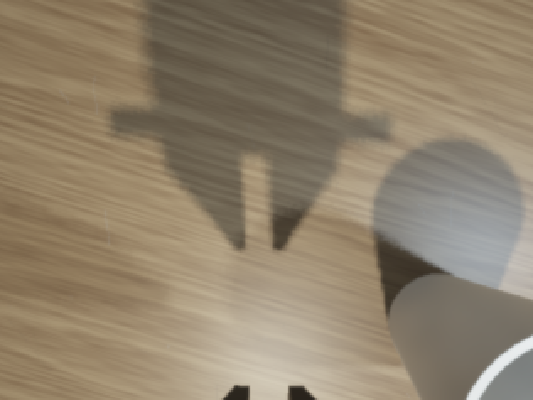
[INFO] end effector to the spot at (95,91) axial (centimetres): 6.3
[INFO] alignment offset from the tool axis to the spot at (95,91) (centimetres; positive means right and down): -7.9, -11.3
